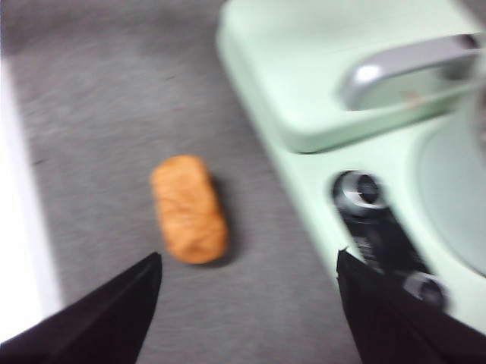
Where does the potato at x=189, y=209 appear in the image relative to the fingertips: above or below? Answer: Above
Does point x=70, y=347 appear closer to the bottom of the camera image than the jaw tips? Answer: Yes
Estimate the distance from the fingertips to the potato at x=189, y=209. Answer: Roughly 6.1 inches
